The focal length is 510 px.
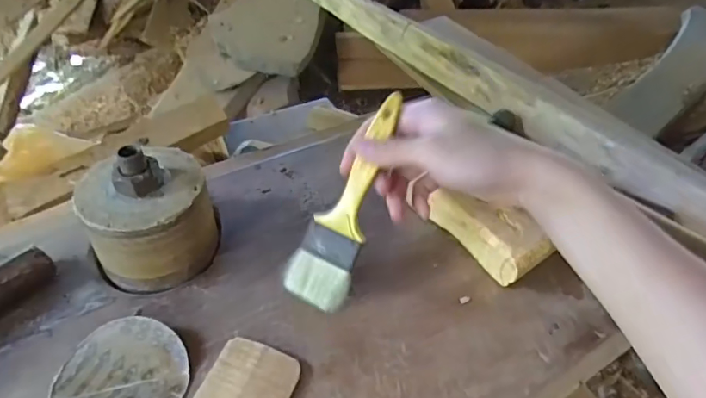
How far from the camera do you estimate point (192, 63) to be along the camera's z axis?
5.438 feet

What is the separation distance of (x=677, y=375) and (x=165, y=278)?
1.242 ft

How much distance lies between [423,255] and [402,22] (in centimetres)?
36.7

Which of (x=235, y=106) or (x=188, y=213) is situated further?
(x=235, y=106)

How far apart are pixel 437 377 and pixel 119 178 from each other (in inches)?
11.26

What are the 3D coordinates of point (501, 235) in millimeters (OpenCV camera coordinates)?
(124, 31, 428)

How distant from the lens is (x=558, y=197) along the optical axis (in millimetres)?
341

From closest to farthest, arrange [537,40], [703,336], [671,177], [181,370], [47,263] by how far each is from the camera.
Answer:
[703,336] → [181,370] → [47,263] → [671,177] → [537,40]

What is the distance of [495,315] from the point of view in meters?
0.418

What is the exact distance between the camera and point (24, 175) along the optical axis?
2.063 feet

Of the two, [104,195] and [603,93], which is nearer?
[104,195]

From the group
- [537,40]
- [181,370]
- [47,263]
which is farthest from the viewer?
[537,40]

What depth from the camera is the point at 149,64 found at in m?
2.043

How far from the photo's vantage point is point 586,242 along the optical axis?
339 millimetres

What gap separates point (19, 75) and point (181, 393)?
7.328 ft

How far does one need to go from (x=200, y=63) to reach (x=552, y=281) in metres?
1.466

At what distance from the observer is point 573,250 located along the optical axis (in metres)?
0.350

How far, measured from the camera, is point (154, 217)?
390mm

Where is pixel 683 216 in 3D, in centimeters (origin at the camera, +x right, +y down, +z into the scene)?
(29.1, 1.6, 45.2)

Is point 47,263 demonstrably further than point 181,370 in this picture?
Yes

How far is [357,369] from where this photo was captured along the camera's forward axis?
0.385 m

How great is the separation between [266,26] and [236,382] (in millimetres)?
1505

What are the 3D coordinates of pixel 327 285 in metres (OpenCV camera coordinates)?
(-0.021, 0.071, 0.423)
